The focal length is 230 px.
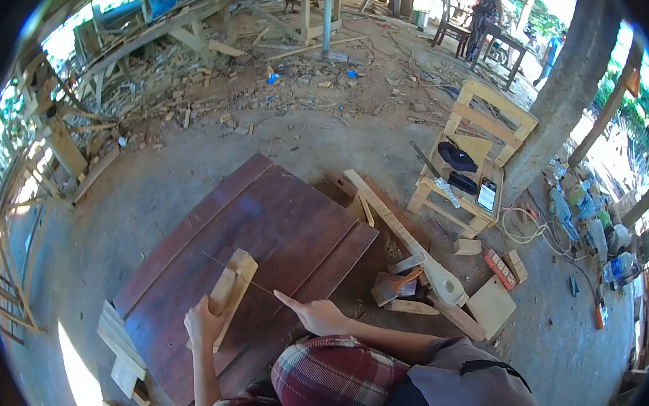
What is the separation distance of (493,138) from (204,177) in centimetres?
192.6

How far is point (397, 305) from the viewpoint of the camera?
0.657 meters

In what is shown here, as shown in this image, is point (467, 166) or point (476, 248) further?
point (476, 248)

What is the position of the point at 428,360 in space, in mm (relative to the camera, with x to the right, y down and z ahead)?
(195, 294, 327)

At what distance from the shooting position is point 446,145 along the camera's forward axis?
2.344 feet

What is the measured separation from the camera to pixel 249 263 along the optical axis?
0.532 m

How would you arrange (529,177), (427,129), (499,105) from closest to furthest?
(499,105) < (529,177) < (427,129)

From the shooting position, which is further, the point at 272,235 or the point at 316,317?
the point at 272,235

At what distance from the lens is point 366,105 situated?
133.4 cm

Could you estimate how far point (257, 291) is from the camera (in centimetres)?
55.3

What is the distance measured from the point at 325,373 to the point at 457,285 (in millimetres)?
645

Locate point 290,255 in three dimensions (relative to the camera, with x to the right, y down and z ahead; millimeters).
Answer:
(-92, 139, 606)

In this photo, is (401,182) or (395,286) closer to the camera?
(395,286)

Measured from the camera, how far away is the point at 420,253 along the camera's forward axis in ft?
2.299

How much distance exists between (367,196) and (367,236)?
268 millimetres

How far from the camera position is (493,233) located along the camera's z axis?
0.852 m

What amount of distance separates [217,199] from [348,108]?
3.179ft

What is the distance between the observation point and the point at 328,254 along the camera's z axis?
0.611m

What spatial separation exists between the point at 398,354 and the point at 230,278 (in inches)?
15.45

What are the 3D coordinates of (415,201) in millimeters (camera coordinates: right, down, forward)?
(351, -8, 841)

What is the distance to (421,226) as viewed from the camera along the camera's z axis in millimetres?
859

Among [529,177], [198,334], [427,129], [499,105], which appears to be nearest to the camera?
[198,334]

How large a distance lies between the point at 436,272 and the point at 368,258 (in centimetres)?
25.1
